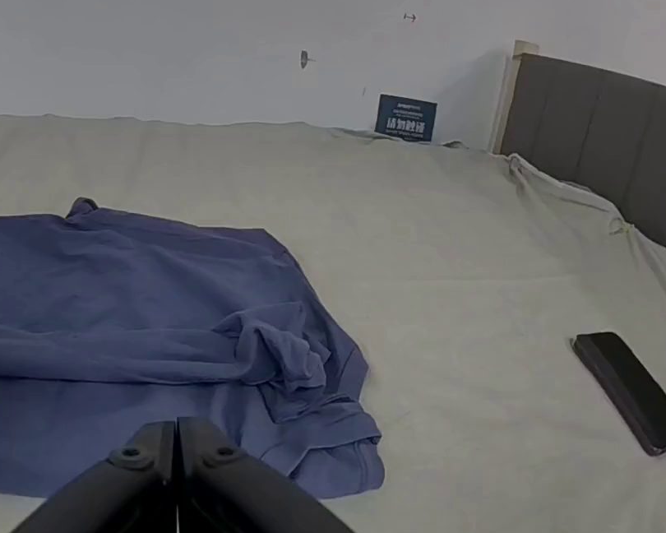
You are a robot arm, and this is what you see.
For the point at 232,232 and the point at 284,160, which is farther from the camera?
The point at 284,160
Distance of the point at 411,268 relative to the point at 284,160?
Roughly 0.38 m
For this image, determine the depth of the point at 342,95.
Roughly 1.19 m
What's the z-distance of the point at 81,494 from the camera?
Roughly 0.07 m
